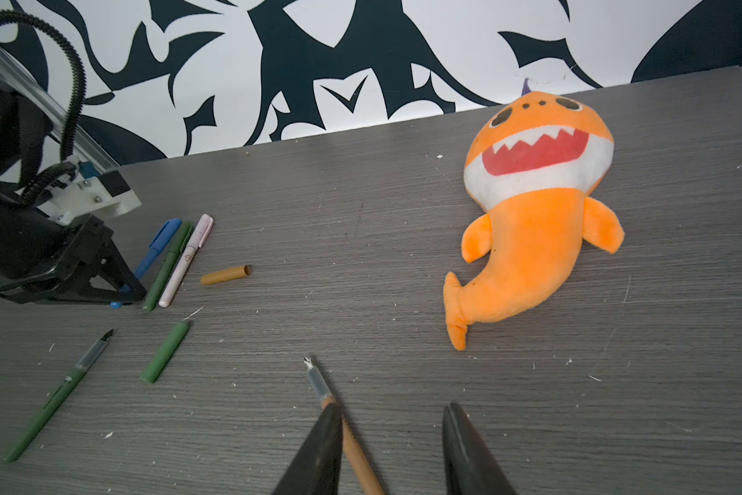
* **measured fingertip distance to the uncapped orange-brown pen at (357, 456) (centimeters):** 14.7
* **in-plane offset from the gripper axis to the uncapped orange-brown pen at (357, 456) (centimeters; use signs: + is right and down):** -2.4, 13.0
